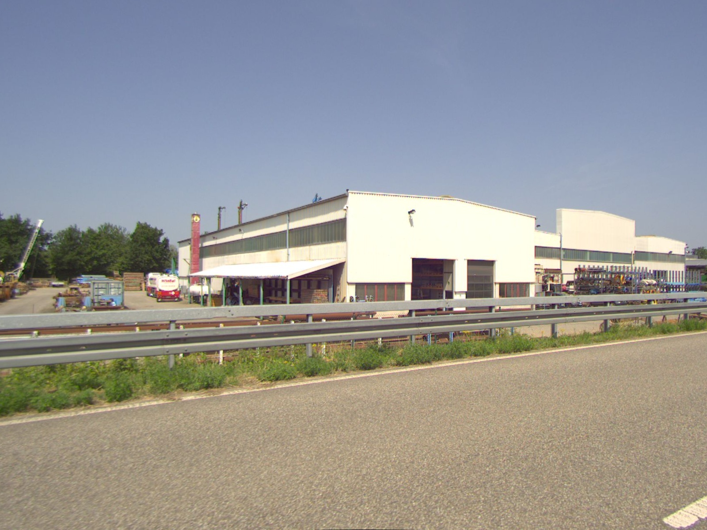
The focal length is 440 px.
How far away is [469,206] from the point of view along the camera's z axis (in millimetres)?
35401

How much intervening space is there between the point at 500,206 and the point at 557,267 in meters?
23.4

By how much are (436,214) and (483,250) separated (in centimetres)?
596

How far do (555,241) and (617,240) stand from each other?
16928mm

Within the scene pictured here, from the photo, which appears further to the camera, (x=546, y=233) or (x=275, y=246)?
(x=546, y=233)

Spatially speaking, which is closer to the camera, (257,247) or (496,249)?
(496,249)

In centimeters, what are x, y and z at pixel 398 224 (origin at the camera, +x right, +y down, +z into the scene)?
(325, -282, 3135)

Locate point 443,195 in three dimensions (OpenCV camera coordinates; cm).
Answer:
(703, -520, 3373)

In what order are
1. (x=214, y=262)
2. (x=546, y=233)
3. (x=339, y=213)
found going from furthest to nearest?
(x=546, y=233), (x=214, y=262), (x=339, y=213)

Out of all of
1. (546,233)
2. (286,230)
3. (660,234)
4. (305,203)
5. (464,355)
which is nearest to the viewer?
(464,355)

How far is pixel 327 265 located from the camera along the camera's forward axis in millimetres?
29775

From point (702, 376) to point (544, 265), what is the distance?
51965 millimetres

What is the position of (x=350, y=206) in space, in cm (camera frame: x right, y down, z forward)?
(-20, -376, 2915)

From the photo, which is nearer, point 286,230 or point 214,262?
point 286,230

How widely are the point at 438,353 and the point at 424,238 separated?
85.7 feet

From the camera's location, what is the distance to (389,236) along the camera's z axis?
3093 cm

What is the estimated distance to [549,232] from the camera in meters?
56.6

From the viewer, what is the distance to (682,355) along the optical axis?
720 centimetres

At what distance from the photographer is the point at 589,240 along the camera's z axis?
61.9 m

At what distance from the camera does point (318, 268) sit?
3079 centimetres

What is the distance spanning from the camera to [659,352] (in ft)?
24.1

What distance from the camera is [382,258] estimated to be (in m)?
30.5

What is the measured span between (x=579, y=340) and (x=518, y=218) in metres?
32.6
